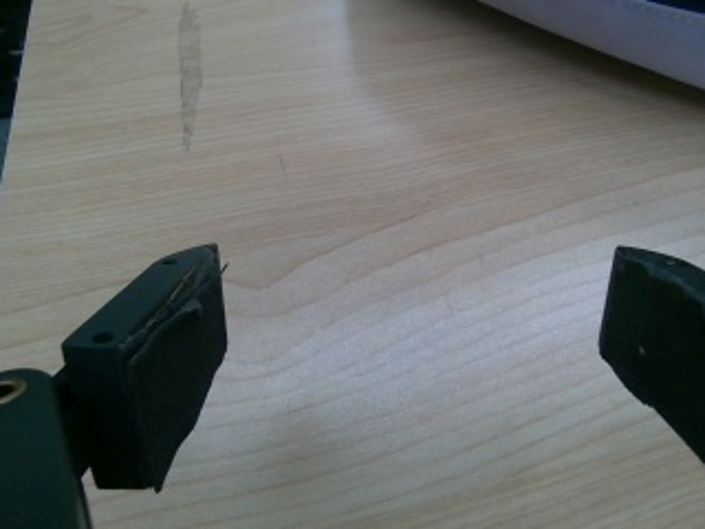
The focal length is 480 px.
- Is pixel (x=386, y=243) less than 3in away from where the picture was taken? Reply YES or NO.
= NO
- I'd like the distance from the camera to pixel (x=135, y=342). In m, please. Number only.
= 0.068
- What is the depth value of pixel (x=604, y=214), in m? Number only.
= 0.161
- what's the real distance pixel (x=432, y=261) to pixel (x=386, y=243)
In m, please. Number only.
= 0.017
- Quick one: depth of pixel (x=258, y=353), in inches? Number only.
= 5.7
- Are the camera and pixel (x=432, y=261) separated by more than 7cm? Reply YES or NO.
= YES
